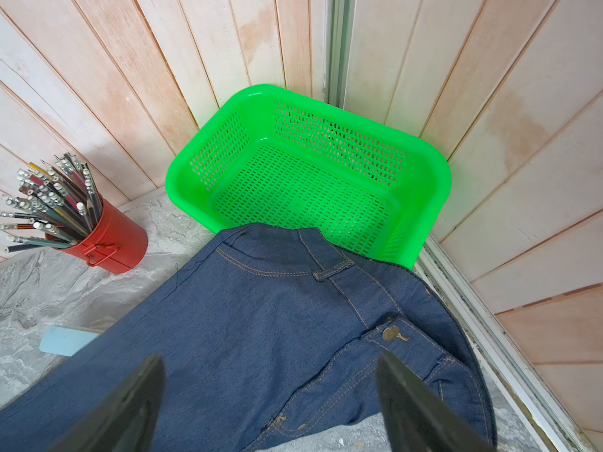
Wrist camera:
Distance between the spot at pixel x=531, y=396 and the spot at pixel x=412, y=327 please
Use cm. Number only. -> 22.5
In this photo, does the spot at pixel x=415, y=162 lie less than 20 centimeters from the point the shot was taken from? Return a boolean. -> false
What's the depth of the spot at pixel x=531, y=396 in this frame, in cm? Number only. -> 37.2
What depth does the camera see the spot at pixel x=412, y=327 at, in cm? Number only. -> 28.9
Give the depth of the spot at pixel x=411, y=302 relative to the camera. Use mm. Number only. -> 298
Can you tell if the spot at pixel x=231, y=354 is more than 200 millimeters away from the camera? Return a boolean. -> true
